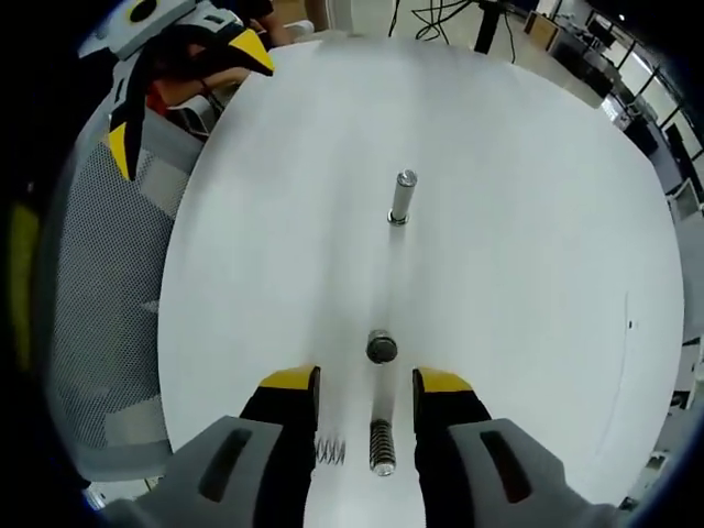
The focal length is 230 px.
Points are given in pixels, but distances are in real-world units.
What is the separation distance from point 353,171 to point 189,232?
0.573ft

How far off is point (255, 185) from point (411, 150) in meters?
0.150

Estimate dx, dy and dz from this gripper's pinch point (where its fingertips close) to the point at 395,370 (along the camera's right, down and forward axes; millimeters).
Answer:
(20, 12, 30)

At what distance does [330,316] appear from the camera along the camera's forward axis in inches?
6.54

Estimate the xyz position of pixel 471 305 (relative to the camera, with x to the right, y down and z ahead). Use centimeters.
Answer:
(8.4, 2.8, 16.3)

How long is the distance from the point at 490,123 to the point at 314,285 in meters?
0.260

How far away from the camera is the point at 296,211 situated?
18.5 centimetres

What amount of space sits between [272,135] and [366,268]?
17.7 cm

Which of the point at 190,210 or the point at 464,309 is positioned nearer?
the point at 464,309

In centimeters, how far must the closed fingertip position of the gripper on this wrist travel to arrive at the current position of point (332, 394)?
4.9

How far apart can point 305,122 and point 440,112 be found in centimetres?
14.8

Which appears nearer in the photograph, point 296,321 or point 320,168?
point 296,321

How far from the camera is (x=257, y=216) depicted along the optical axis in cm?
18.6

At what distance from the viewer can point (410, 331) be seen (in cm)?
16.1

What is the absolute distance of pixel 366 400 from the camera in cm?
15.1

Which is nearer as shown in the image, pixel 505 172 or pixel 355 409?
pixel 355 409

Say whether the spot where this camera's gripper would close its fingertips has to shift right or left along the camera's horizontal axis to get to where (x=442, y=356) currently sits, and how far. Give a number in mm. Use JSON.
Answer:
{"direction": "right", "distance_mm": 56}

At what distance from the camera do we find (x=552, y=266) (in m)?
0.165

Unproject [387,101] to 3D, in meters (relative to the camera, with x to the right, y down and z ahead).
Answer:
(0.029, -0.186, 0.211)

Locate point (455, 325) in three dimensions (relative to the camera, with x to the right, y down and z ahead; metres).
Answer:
(0.070, 0.042, 0.161)

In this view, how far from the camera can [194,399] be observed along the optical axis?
6.00 inches

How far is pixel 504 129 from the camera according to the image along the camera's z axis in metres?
0.201

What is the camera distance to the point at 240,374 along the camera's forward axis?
0.158m

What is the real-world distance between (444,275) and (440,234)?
33 mm

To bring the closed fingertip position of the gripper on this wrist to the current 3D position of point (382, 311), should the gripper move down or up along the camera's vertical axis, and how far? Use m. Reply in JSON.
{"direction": "up", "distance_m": 0.030}
